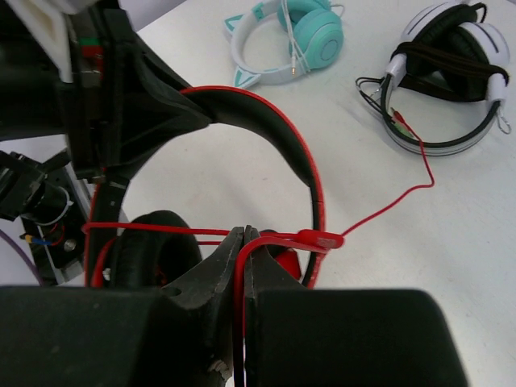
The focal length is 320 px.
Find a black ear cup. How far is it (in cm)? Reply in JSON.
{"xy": [146, 257], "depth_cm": 19.8}
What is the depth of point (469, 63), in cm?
38.2
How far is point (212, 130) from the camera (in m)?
0.514
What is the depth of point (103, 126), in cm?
16.7
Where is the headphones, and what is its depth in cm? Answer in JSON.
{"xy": [312, 26], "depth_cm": 46.0}
